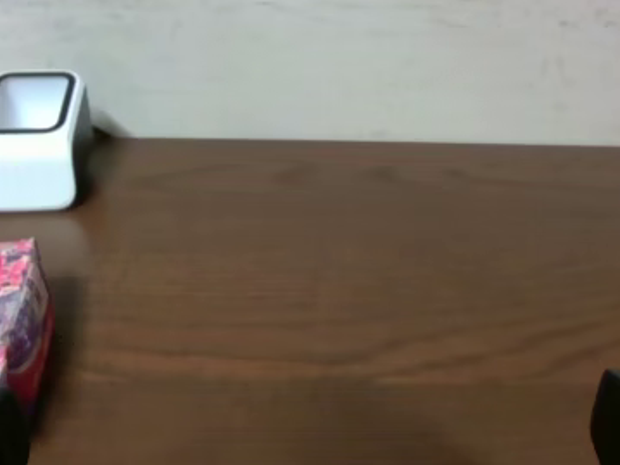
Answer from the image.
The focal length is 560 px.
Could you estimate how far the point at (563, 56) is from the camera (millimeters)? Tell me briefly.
Depth: 560 millimeters.
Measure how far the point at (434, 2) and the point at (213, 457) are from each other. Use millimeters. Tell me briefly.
Somewhere around 448 millimeters.
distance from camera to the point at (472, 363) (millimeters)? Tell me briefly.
Roughly 328 millimeters.
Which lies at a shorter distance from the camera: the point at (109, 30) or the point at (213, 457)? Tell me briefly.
The point at (213, 457) is in front.
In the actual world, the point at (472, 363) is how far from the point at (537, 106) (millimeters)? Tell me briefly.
About 362 millimeters apart.
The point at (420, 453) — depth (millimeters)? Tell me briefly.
Its depth is about 275 millimeters.
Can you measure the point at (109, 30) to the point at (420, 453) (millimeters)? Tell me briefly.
That's roughly 468 millimeters.
